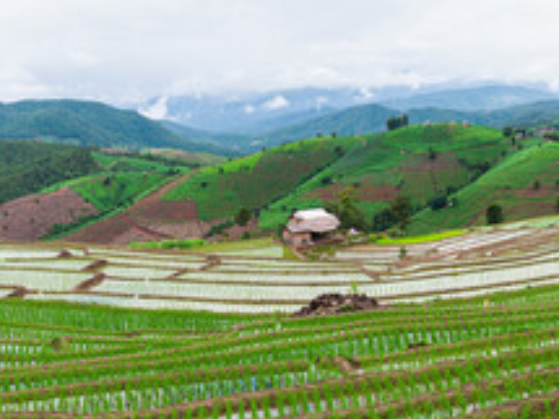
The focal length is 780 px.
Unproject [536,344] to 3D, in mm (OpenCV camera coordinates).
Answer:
(7318, 3975, 24235)

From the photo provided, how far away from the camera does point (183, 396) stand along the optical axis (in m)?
19.8

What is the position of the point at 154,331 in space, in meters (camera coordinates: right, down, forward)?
(-6.00, 5.73, 36.15)

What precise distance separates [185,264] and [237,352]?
35181 millimetres

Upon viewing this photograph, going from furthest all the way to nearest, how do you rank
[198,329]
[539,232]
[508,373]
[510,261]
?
[539,232]
[510,261]
[198,329]
[508,373]

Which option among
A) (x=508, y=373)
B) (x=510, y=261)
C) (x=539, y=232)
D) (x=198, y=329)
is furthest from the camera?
(x=539, y=232)

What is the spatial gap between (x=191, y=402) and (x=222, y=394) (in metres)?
1.44

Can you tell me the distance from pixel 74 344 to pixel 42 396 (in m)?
11.9

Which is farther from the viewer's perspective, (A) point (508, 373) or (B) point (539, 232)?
(B) point (539, 232)

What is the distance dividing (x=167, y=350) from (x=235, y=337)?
316 cm

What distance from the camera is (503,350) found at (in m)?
23.6

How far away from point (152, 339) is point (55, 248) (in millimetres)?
39253

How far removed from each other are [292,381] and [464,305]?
18424mm

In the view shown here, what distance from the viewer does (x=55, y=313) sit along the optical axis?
3992 cm

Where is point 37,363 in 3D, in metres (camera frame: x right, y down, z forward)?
(-8.69, 5.47, 26.90)

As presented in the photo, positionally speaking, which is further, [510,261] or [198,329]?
[510,261]

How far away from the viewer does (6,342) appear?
32668 millimetres

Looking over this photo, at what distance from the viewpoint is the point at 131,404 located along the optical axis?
19.4 m

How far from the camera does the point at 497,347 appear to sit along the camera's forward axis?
78.7 ft

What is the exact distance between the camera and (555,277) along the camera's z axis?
4832 cm

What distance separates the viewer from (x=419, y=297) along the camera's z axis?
43624 mm

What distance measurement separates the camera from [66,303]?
41.2m
